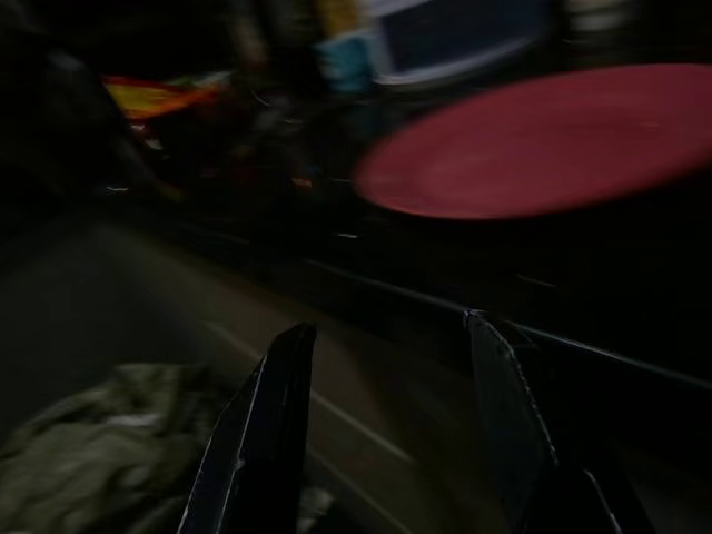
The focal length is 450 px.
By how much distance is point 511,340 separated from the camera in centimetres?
8.9

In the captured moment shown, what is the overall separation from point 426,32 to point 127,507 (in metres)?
0.880

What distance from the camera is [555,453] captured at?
66 mm

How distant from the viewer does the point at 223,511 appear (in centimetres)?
6.0

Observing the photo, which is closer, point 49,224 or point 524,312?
point 524,312

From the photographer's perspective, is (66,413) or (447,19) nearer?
(447,19)

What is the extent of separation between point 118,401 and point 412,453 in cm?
78.2

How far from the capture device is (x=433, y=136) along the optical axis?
356 millimetres

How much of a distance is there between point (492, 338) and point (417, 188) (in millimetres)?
211

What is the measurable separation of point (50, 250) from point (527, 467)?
43.76 inches

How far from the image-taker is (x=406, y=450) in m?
0.405

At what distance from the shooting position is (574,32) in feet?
1.850

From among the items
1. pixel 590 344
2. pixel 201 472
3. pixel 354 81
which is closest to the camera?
pixel 201 472

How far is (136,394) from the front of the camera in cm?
94.7

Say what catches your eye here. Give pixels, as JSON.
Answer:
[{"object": "plate", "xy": [544, 139]}]

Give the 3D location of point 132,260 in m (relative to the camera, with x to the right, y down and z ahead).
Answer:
(-0.410, 0.009, 0.831)

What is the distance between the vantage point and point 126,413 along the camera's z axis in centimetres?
90.2

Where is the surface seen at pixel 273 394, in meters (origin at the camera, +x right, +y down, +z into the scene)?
(-0.014, 0.024, 0.078)
